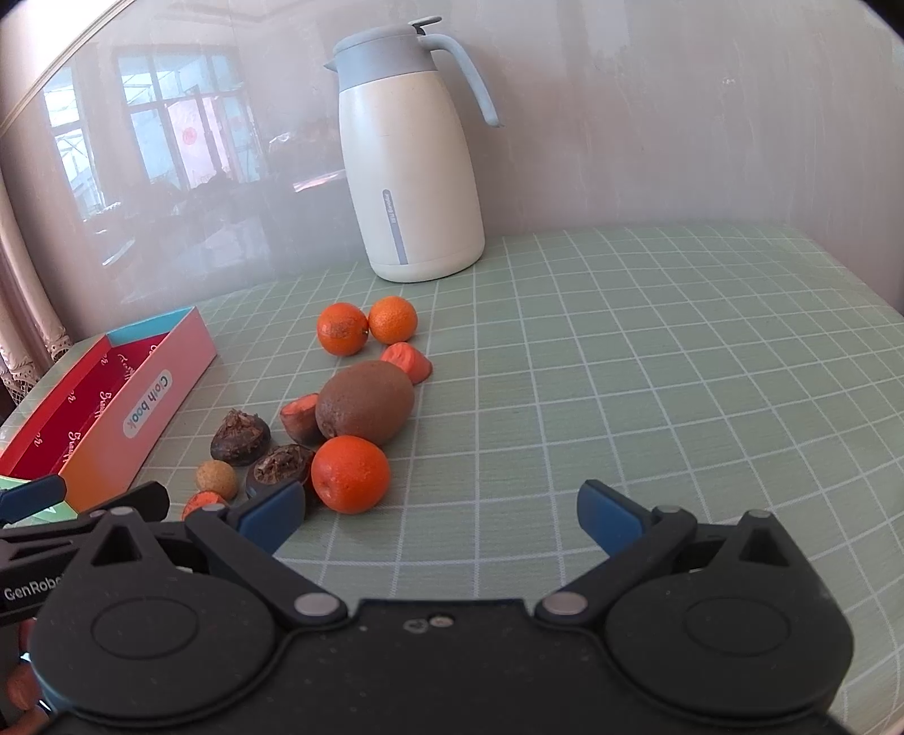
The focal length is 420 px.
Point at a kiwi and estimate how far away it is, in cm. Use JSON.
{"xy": [364, 408], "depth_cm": 21.9}
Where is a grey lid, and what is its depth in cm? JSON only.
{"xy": [384, 56], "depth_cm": 29.0}
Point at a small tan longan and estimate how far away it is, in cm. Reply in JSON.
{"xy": [217, 478], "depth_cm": 21.6}
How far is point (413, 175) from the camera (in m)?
0.351
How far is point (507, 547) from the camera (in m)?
0.177
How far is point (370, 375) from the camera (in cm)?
23.2
